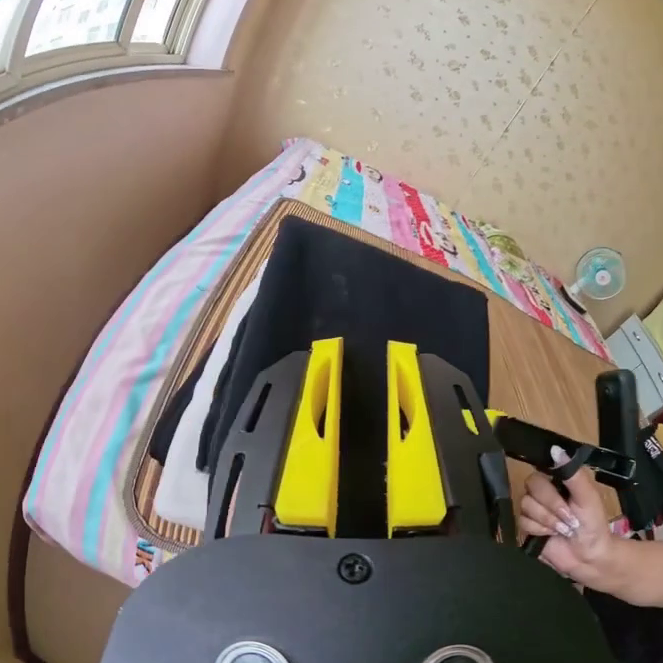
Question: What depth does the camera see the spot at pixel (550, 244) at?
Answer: 167 centimetres

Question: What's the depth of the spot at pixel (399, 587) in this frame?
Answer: 4 centimetres

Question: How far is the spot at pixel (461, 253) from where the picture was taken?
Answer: 115 centimetres

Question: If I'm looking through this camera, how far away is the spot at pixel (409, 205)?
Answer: 129 centimetres

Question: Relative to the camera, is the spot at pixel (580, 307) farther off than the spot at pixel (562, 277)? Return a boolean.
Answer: false

